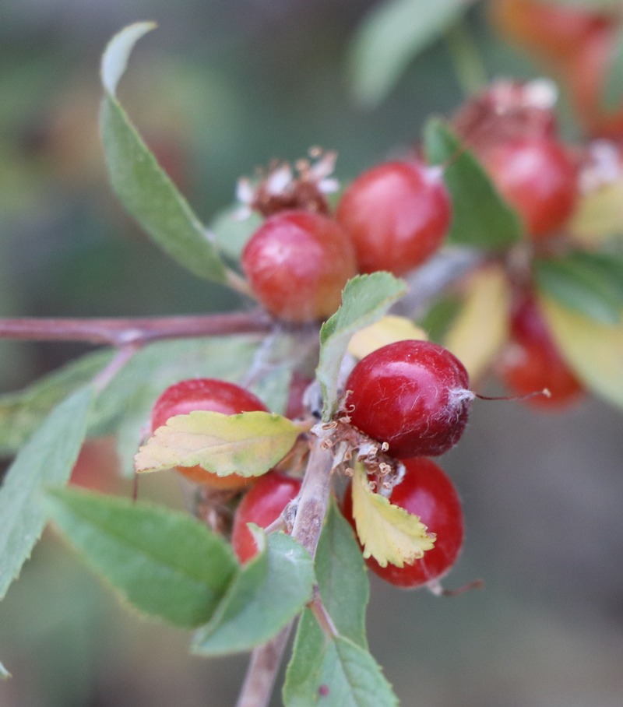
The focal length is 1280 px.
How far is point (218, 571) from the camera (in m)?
0.10
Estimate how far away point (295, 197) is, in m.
0.13
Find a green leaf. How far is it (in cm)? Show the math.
Location: (149, 176)
Endpoints: (103, 57), (201, 276)
Apparent span = √((201 − 103)² + (276 − 57)²) = 240 px
Real span ≈ 2.4 cm
Depth = focal length × real span / apparent span = 1280 × 2.4 / 240 = 12.8 cm
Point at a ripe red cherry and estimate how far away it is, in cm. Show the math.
Location: (433, 513)
Endpoints: (417, 586), (427, 459)
Apparent span = √((427 − 417)² + (586 − 459)²) = 127 px
Real span ≈ 1.1 cm
Depth = focal length × real span / apparent span = 1280 × 1.1 / 127 = 11.1 cm
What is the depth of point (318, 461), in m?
0.11
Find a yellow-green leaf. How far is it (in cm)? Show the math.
Location: (219, 443)
Endpoints: (139, 449), (297, 437)
Apparent span = √((297 − 139)² + (449 − 437)²) = 158 px
Real span ≈ 1.3 cm
Depth = focal length × real span / apparent span = 1280 × 1.3 / 158 = 10.5 cm
